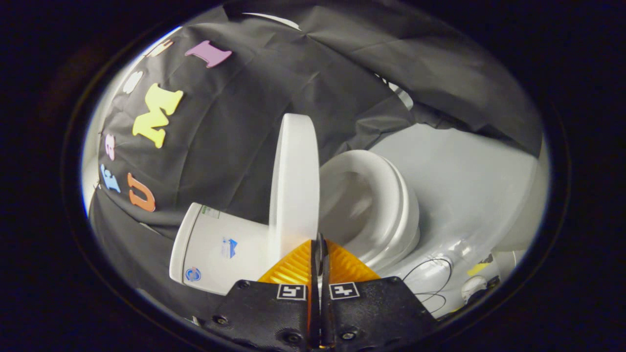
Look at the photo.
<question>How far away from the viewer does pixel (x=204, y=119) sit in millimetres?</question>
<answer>about 646 millimeters</answer>
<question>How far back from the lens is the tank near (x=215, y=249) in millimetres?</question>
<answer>about 351 millimeters</answer>
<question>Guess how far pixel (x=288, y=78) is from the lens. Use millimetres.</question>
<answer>about 687 millimeters</answer>
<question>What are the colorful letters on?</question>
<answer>The colorful letters are on the black sheet.</answer>
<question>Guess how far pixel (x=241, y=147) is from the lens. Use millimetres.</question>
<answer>about 835 millimeters</answer>
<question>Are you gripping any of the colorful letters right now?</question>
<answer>No, the letters are all away from my gripper.</answer>
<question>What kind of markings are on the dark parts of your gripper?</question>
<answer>Black-and-white square markers</answer>
